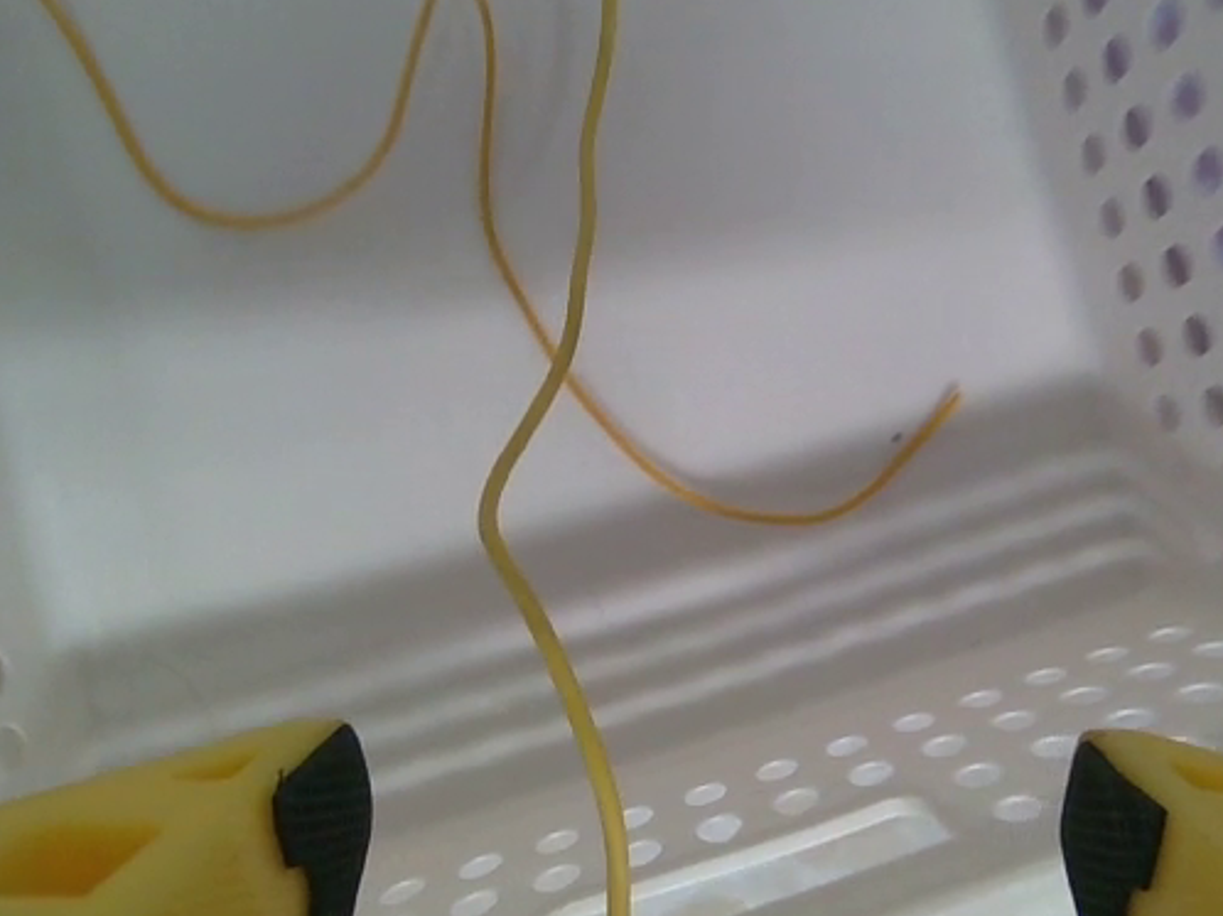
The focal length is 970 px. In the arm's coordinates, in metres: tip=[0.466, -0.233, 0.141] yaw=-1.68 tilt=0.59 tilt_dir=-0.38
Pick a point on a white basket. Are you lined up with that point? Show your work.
White basket: at (219, 443)
Where the gripper would land: (617, 641)
Gap right in the image ≈ -0.083 m
Gap up in the image ≈ 0.041 m
Image right, in the arm's axes = (cos(yaw), sin(yaw)) = (cos(-1.68), sin(-1.68)) = (-0.109, -0.994)
Image up, in the arm's axes = (-sin(yaw), cos(yaw)) = (0.994, -0.109)
Move = gap right · image right + gap up · image up = -0.083 · (-0.109, -0.994) + 0.041 · (0.994, -0.109) = (0.050, 0.078) m
Goal = tip + move = (0.466, -0.233) + (0.050, 0.078) = (0.516, -0.155) m
Distance to move = √(0.050² + 0.078²) = 0.093 m
Lined up (within 0.02 m)? 0.093 ≥ 0.02, so no
